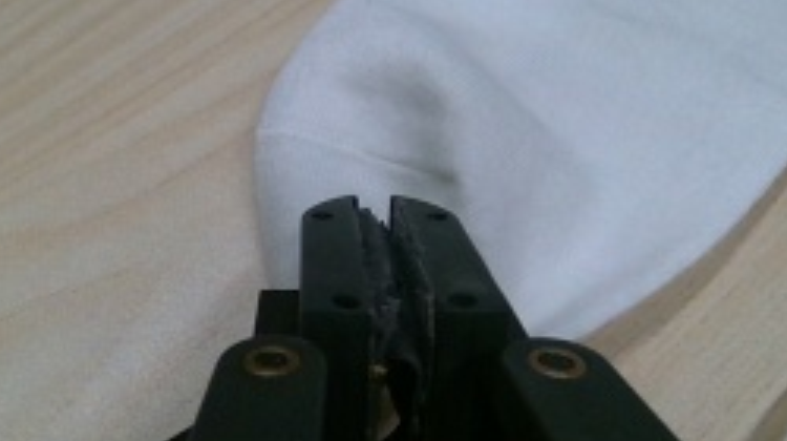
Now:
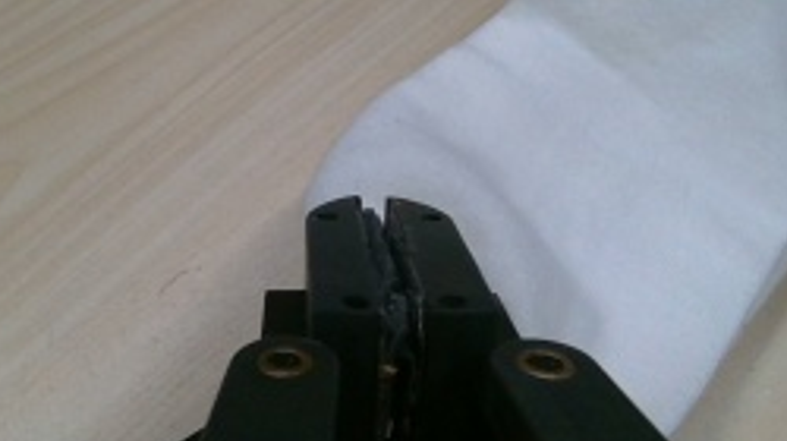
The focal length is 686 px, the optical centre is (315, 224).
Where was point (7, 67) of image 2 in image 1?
[123, 102]
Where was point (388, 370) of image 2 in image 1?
on the gripper
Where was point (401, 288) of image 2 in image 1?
on the gripper
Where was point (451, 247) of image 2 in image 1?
on the gripper
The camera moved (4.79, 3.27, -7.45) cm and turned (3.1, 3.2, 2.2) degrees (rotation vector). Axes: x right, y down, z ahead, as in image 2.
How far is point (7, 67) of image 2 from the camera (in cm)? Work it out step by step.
Match in image 1: (123, 102)
Lens distortion: small
With the camera's turn undone = (123, 102) rotated by (-3.1, -3.2, -2.2) degrees = (79, 146)
Shift in y = 146 - 67 = 79 px
Pixels from centre = 146 - 224 = -78 px
Depth = (focal length * move down - pixels from centre * move ahead) / shift = (686 * 3.27 - (-78) * (-7.45)) / 79 = (2243.22 - 581.1) / 79 = 1662.12 / 79 = 21.0 cm
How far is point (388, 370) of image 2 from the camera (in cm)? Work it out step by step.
Match in image 1: it moves with the camera, so can't triangulate
Estimated depth ≈ 8.2 cm
